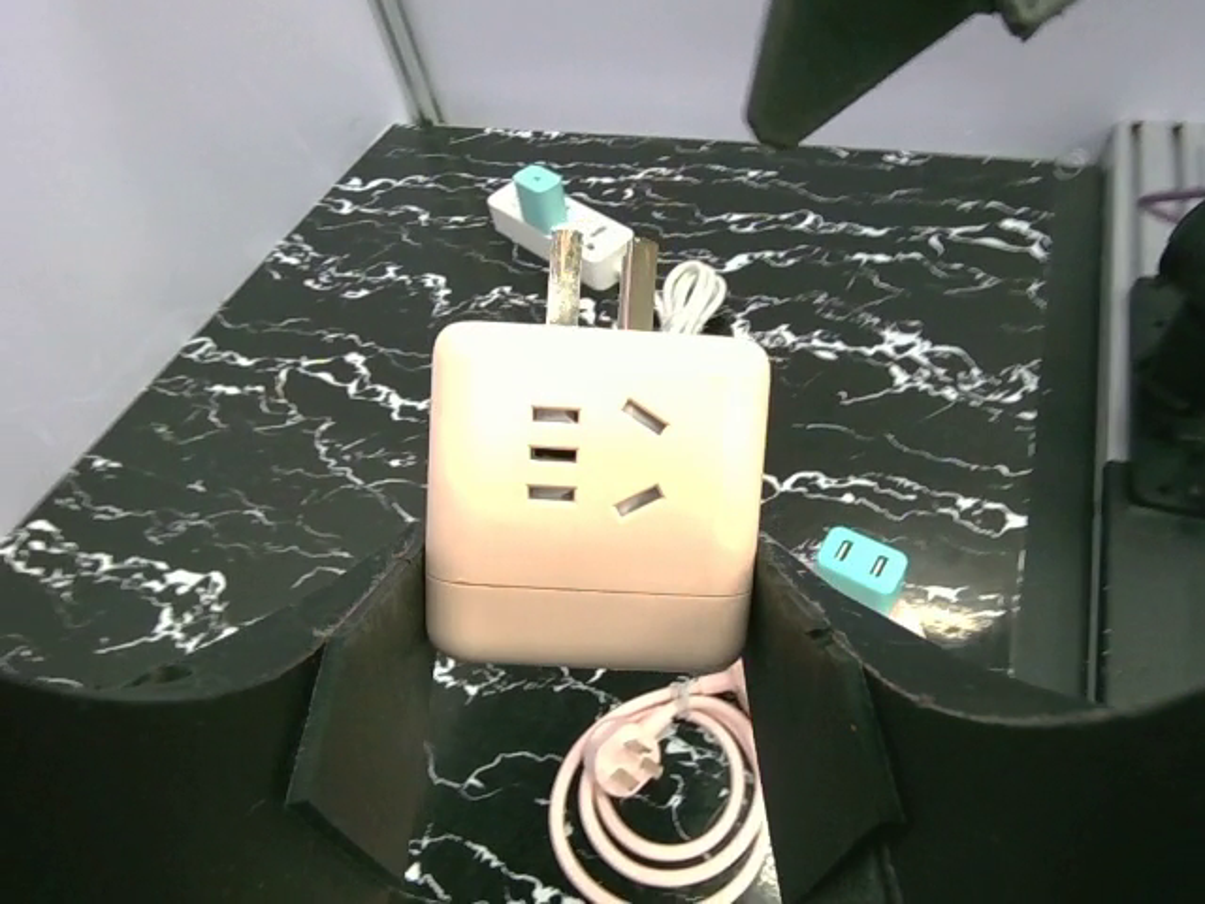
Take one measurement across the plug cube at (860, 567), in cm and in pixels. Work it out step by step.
Physical size ≈ 4.1 cm
Endpoints: (822, 548), (901, 588)
Size in the image = √((901 − 822)² + (588 − 548)²) = 89 px
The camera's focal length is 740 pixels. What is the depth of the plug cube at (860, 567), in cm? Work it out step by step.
Distance = focal length × physical size / size in the image = 740 × 4.1 / 89 = 34.1 cm
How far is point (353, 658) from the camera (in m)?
0.091
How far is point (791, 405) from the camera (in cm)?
51.7
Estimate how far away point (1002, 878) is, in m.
0.061
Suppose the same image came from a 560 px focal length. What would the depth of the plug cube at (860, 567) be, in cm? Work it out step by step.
Distance = focal length × physical size / size in the image = 560 × 4.1 / 89 = 25.8 cm
